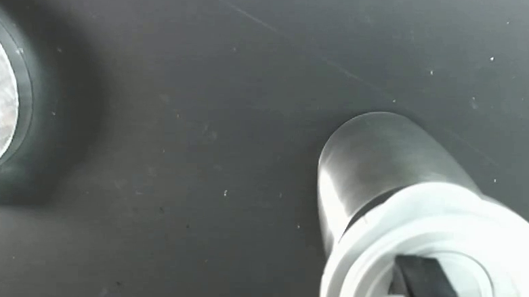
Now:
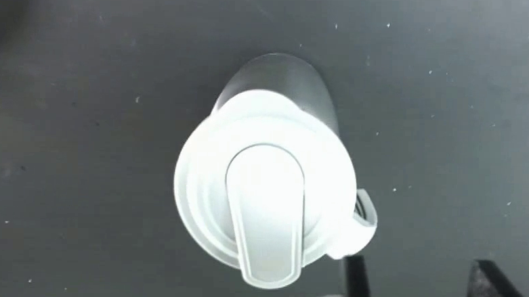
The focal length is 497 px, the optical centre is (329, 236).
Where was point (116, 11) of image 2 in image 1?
[193, 105]
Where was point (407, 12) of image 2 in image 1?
[511, 39]
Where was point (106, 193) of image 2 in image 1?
out of view
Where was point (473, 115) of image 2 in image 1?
out of view
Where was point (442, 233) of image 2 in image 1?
out of view
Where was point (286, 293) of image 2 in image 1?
out of view
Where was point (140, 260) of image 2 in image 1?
out of view
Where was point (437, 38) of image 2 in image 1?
out of view
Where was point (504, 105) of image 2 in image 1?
out of view
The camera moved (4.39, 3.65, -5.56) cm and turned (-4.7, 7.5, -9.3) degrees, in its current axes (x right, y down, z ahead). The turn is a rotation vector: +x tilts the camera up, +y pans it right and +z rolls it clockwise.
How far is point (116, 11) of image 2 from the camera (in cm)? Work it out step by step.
In image 1: (193, 105)
Lens distortion: small
Corrected for the turn = (193, 105) rotated by (4.7, -7.5, 9.3) degrees = (144, 26)
Parallax in x = 144 − 116 = 28 px
Pixels from centre = 144 − 329 = -185 px
Depth = (focal length × move right − pixels from centre × move ahead) / parallax = (497 × 4.39 − (-185) × (-5.56)) / 28 = (2181.83 − 1028.6) / 28 = 1153.23 / 28 = 41.2 cm
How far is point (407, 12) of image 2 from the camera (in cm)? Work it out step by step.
In image 1: (511, 39)
Lens distortion: small
Corrected for the turn = (511, 39) rotated by (4.7, -7.5, 9.3) degrees = (477, 27)
Parallax in x = 477 − 407 = 70 px
Pixels from centre = 477 − 329 = 148 px
Depth = (focal length × move right − pixels from centre × move ahead) / parallax = (497 × 4.39 − 148 × (-5.56)) / 70 = (2181.83 − (-822.88)) / 70 = 3004.71 / 70 = 42.9 cm
